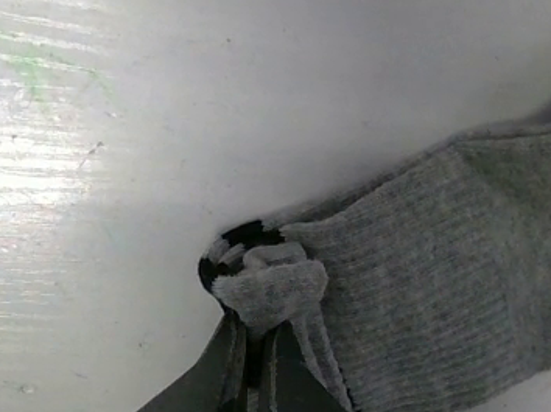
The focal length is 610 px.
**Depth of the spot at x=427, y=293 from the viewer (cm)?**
Close to 16.3 centimetres.

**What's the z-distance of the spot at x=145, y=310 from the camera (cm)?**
It's roughly 15.9 centimetres from the lens.

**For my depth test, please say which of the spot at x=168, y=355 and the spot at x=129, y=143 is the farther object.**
It's the spot at x=168, y=355.

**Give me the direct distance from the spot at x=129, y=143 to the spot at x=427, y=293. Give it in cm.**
8.6 centimetres or so.

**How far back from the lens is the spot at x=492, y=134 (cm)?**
I'd say 15.3 centimetres.

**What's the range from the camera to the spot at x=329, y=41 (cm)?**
Estimated at 14.1 centimetres.

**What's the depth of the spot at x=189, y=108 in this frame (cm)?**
It's roughly 14.2 centimetres from the lens.

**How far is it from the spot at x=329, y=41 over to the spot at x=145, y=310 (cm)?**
Roughly 8.2 centimetres.

